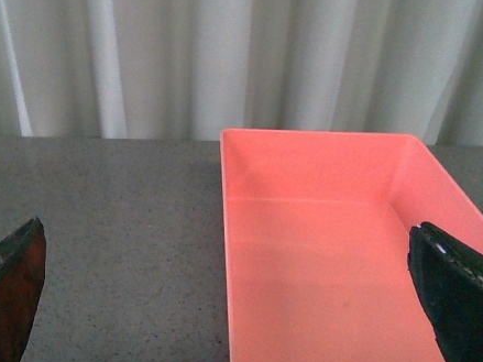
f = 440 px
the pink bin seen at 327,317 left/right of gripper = right
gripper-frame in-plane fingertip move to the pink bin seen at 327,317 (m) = right: 0.132; down: 0.300
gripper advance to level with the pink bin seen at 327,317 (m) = 0.206
